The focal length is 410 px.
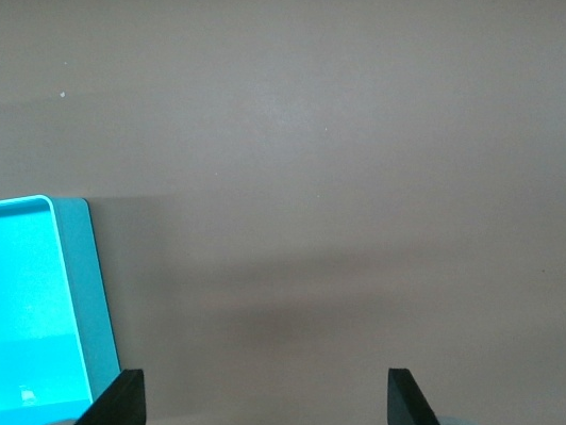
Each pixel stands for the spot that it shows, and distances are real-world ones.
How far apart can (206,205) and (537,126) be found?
474 mm

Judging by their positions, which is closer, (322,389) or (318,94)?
(318,94)

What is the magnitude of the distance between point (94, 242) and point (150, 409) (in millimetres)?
268

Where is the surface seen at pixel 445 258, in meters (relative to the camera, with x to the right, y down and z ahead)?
(0.234, 0.066, 0.586)

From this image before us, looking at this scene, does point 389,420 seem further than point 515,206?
No

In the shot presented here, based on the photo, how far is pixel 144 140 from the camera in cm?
57.8

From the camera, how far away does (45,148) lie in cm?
58.3

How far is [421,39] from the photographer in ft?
1.812

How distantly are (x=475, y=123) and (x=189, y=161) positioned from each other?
399 millimetres

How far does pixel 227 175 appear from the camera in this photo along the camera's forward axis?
580mm

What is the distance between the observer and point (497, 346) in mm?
599

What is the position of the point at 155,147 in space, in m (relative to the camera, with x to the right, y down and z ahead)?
(-0.176, -0.090, 0.579)

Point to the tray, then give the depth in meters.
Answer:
[99,290], 0.592 meters

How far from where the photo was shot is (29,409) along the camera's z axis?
2.076ft

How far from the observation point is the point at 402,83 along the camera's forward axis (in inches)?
22.03

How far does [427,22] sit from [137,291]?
0.551 metres

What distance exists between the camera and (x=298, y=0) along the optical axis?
55.1cm

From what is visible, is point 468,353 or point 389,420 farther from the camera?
point 468,353
